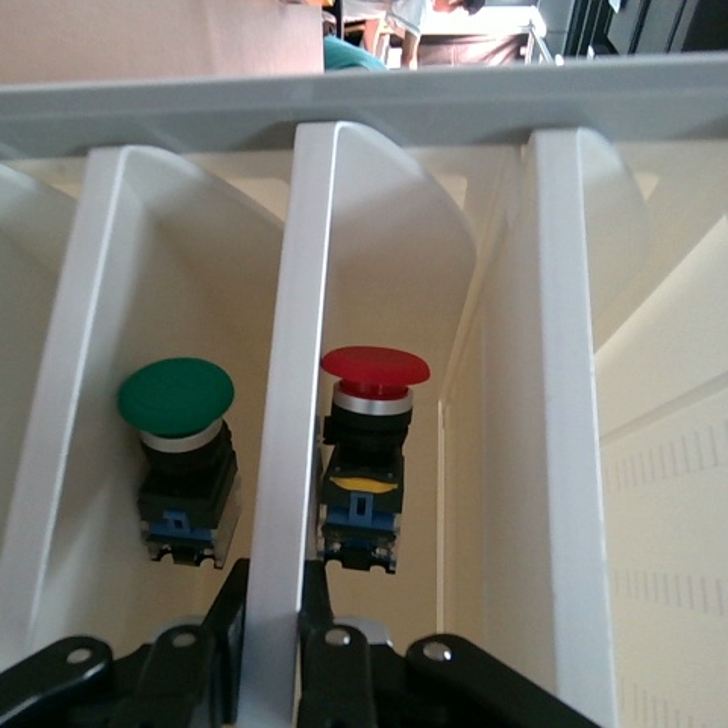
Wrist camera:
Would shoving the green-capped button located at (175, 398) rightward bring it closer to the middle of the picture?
yes

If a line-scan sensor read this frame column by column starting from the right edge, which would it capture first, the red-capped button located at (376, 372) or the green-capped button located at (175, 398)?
the red-capped button

